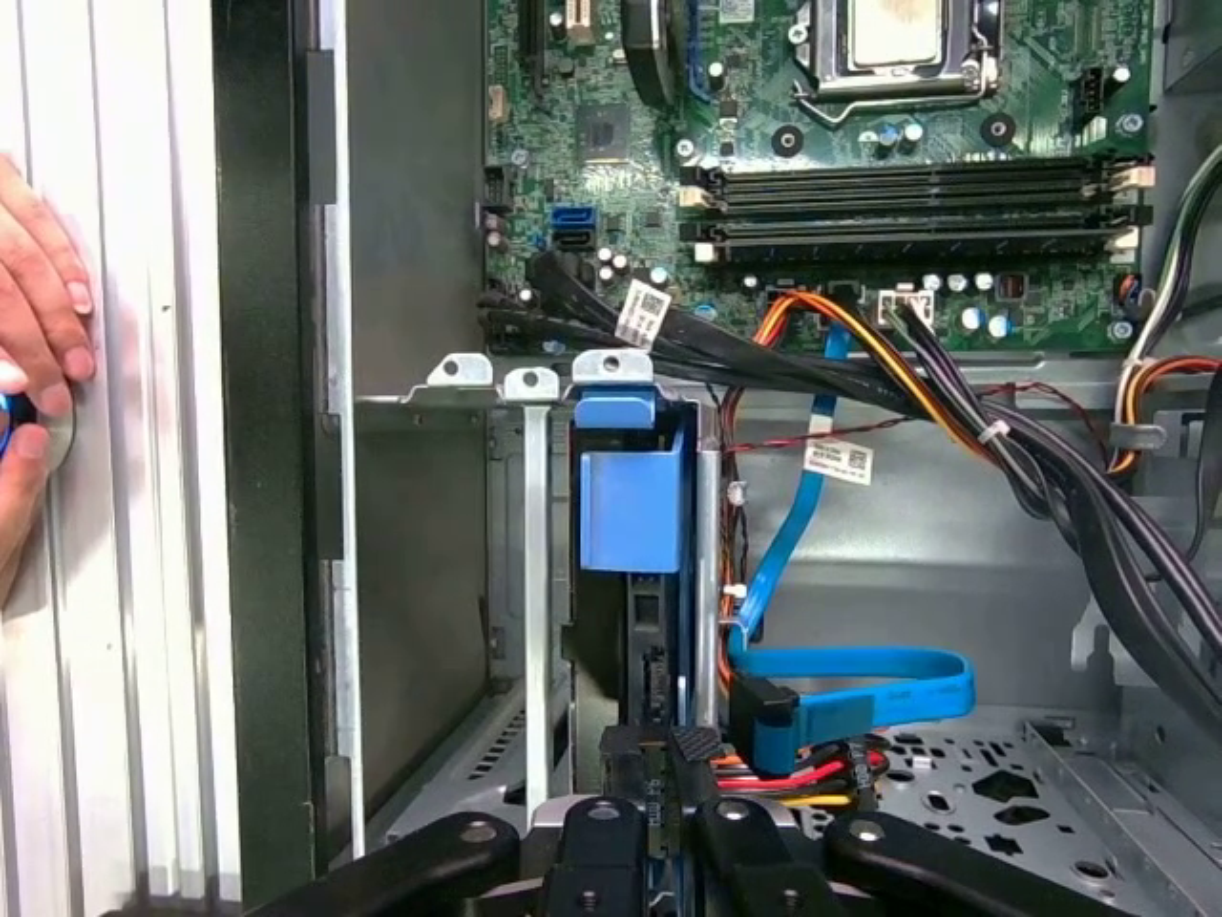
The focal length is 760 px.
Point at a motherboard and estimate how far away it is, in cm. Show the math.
Position in the image: (930, 153)
Opposite edges: (485, 175), (1152, 175)
Apparent size = 1152 - 485 = 667 px
Physical size: about 23.9 cm
Distance = focal length * physical size / apparent size = 760 * 23.9 / 667 = 27.2 cm
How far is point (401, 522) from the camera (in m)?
0.239
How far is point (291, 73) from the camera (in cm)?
15.4
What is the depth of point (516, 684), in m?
0.323
